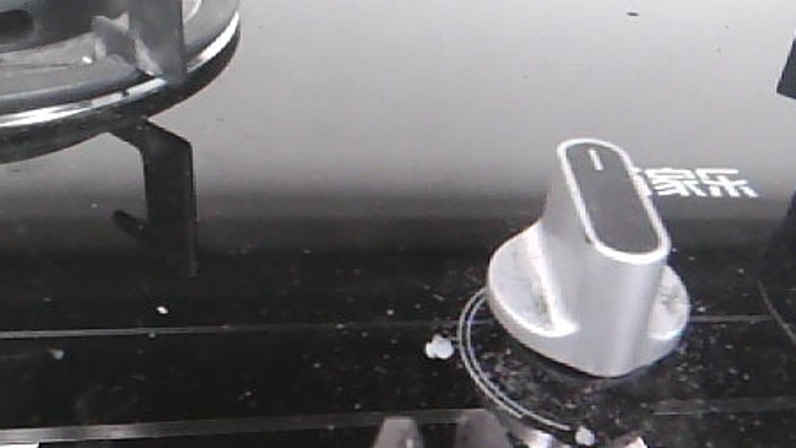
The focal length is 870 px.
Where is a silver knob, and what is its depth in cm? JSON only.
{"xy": [586, 287], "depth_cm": 16.6}
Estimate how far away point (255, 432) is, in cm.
16.7
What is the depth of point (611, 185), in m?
0.18
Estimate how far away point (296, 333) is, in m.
0.19
